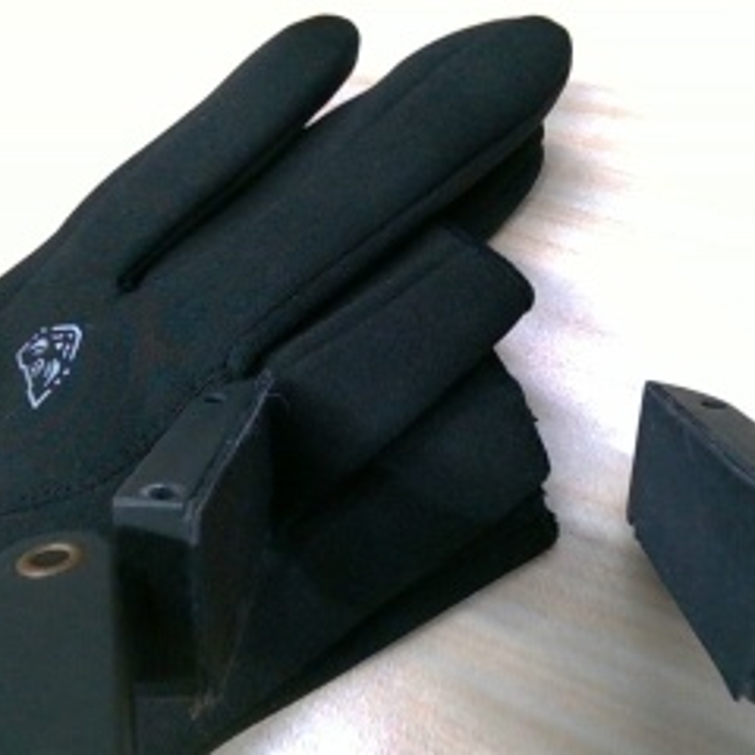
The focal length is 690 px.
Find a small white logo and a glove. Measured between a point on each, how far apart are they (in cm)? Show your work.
Small white logo: at (45, 357), depth: about 12.2 cm
Glove: at (256, 256), depth: about 11.1 cm
Difference across the image: about 4.3 cm
Depth difference = 12.2 - 11.1 = 1.1 cm
Straight-line distance = sqrt(difference across the image^2 + depth difference^2) = sqrt(4.3^2 + 1.1^2) = 4.4 cm
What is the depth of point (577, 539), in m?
0.115
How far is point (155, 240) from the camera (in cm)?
12.1
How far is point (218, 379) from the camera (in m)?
0.102
